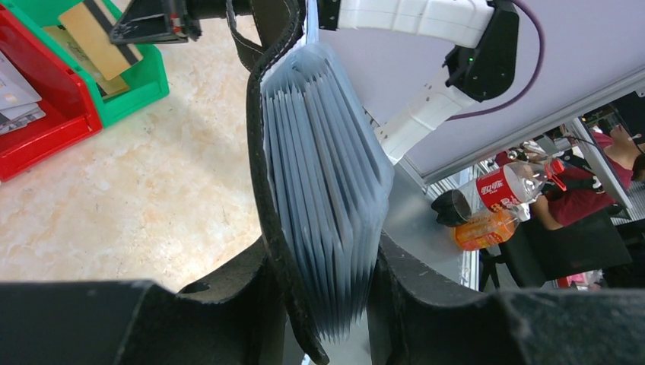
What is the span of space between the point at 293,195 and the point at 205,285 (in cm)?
2.9

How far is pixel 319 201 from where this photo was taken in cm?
8.1

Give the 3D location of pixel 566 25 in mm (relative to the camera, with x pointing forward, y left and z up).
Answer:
(658, -483, 318)

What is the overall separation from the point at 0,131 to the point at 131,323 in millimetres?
490

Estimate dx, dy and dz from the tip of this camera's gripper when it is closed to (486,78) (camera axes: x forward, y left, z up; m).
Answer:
(0.276, -0.207, 0.155)

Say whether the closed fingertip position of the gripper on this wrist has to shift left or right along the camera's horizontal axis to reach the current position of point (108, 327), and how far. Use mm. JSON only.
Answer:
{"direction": "left", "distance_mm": 21}

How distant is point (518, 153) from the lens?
35.92 inches

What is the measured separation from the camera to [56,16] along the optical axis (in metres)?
0.45

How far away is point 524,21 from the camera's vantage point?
67.4 centimetres

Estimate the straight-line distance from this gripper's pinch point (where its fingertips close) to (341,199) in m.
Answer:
0.07

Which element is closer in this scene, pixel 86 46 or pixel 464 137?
pixel 86 46

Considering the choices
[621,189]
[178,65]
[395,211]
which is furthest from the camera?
[621,189]

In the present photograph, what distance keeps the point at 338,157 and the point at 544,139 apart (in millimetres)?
1103

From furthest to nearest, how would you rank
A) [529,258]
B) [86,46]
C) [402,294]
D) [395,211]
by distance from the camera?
1. [529,258]
2. [395,211]
3. [86,46]
4. [402,294]

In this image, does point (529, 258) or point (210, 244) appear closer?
point (210, 244)

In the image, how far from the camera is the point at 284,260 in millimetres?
80

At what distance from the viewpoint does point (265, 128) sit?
0.281ft

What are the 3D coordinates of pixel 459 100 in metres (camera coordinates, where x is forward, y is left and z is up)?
(0.471, -0.189, 0.118)

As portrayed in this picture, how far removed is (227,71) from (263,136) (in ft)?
2.07

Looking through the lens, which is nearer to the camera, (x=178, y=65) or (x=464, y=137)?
(x=178, y=65)

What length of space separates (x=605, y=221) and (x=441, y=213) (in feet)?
7.16

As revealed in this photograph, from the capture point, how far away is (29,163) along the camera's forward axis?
356mm

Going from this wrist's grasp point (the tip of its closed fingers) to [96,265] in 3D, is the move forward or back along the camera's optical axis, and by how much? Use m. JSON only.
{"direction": "forward", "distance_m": 0.234}

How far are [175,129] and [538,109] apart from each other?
0.79 m

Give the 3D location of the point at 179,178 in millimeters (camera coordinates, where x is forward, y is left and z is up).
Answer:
(497, 225, 6)

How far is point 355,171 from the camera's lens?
0.272 feet

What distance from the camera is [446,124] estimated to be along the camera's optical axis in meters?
0.88
